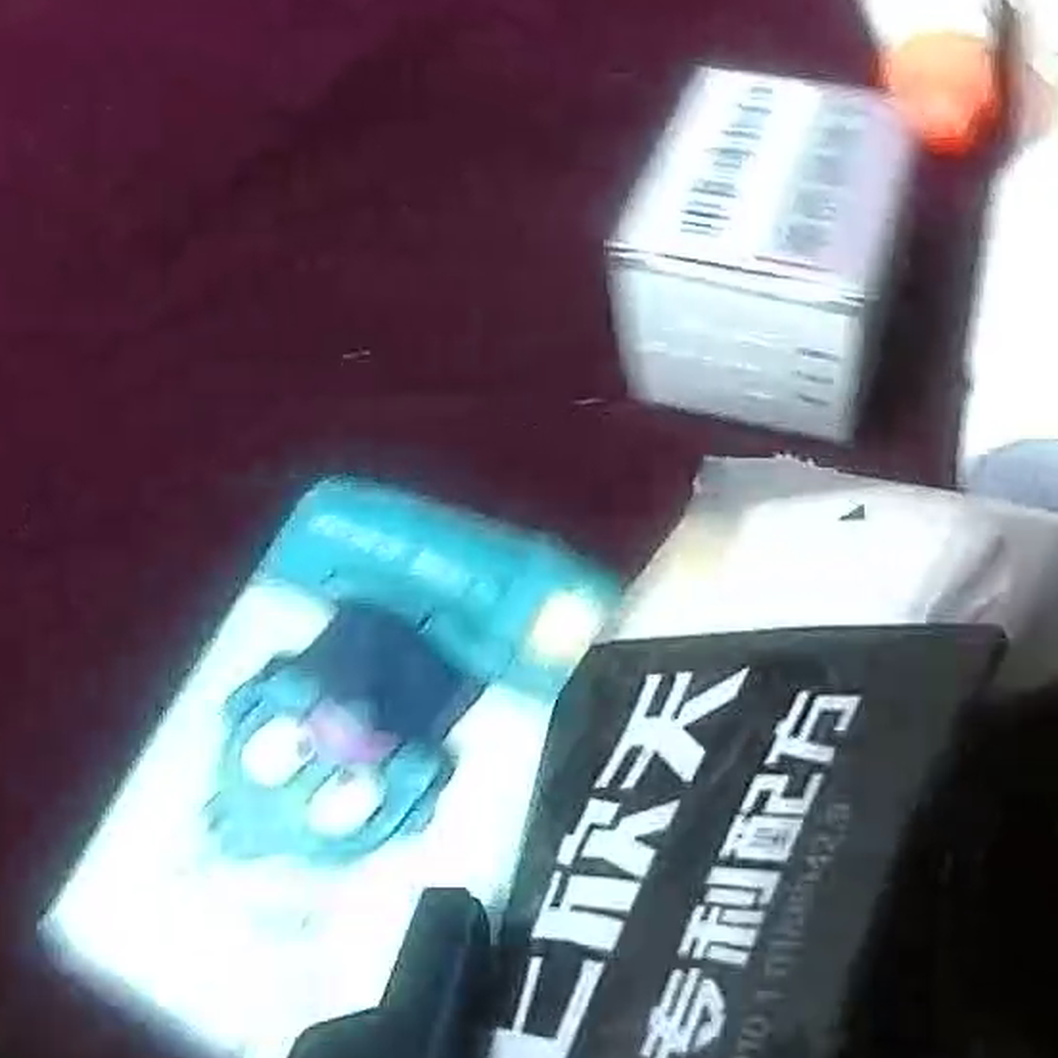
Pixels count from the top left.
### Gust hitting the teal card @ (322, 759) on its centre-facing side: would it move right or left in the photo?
Left

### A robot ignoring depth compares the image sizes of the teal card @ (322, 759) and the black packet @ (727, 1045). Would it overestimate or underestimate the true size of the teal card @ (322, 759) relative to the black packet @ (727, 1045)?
Underestimate

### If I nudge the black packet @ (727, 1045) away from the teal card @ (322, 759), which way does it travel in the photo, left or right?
Right

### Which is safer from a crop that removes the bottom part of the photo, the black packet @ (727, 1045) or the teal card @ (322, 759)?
The teal card

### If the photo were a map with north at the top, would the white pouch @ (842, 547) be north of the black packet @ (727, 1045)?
Yes

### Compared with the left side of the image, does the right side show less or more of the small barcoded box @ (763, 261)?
More

